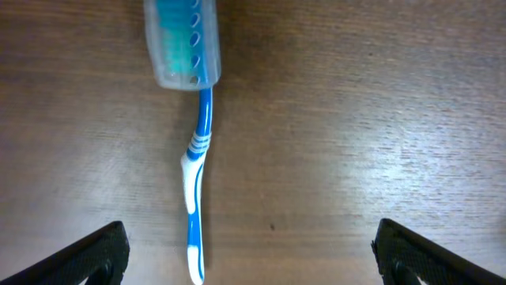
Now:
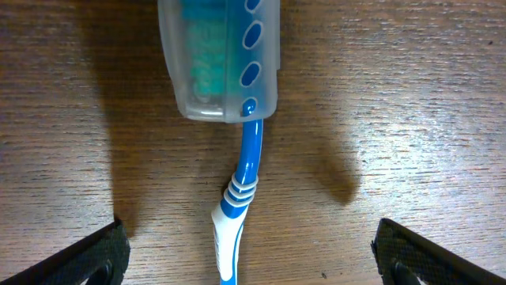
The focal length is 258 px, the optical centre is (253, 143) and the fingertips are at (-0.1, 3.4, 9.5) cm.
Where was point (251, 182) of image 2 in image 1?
[206, 134]
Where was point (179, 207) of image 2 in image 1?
[159, 155]
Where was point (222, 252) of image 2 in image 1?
[187, 189]
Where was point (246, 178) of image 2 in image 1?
[203, 131]
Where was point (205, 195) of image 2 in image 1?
[178, 147]
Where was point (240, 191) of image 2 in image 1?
[199, 141]
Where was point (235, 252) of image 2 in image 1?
[196, 188]
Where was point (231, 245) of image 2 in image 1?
[193, 181]
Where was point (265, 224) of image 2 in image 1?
[224, 176]
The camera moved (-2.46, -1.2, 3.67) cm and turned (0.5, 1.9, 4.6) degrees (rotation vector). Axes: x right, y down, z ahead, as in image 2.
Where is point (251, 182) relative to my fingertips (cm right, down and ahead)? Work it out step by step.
Same point in image 1: (206, 134)
Lens distortion: small
With the camera's turn undone = (206, 134) rotated by (-0.5, -1.9, -4.6) degrees = (197, 140)
Disparity in x = 197 - 251 = -54 px
Pixels from centre = 197 - 253 = -56 px
Depth = (focal length * move right - pixels from centre * move ahead) / disparity = (258 * (-2.46) - (-56) * 3.67) / (-54) = (-634.68 - (-205.52)) / (-54) = -429.16 / (-54) = 7.9 cm
Right of the camera = (x - centre x) * depth / focal length = (251 - 253) * 7.9 / 258 = -0.1 cm
Down from the camera = (y - centre y) * depth / focal length = (182 - 143) * 7.9 / 258 = 1.2 cm
From the fingertips = (right, down, depth) - fingertips = (-0.1, 1.2, 7.9) - (-0.1, 3.4, 9.5) = (0.0, -2.2, -1.6) cm
Between the fingers? no
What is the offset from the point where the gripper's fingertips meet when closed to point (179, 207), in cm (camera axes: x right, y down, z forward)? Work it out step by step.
Same point in image 1: (159, 155)
Lens distortion: small
With the camera's turn undone = (159, 155) rotated by (-0.5, -1.9, -4.6) degrees = (151, 165)
Disparity in y = 165 - 207 = -42 px
Pixels from centre = 165 - 143 = 22 px
Depth = (focal length * move down - pixels from centre * move ahead) / disparity = (258 * (-1.2) - 22 * 3.67) / (-42) = (-309.6 - 80.74) / (-42) = -390.34 / (-42) = 9.3 cm
Right of the camera = (x - centre x) * depth / focal length = (179 - 253) * 9.3 / 258 = -2.7 cm
Down from the camera = (y - centre y) * depth / focal length = (207 - 143) * 9.3 / 258 = 2.3 cm
From the fingertips = (right, down, depth) - fingertips = (-2.7, 2.3, 9.3) - (-0.1, 3.4, 9.5) = (-2.6, -1.1, -0.2) cm
Between the fingers? maybe
